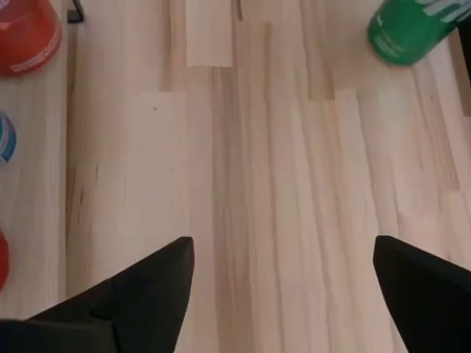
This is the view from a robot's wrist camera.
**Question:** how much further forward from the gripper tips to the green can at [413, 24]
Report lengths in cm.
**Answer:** 23.0cm

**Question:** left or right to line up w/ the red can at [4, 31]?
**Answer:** Left

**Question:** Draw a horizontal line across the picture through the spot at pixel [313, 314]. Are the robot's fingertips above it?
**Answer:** Yes

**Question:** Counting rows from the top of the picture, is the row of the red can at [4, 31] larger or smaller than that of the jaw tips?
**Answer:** Smaller

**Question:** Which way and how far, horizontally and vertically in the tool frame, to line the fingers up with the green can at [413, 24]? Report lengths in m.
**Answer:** 0.125m right and 0.088m up

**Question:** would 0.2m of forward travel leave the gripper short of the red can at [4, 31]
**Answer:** No

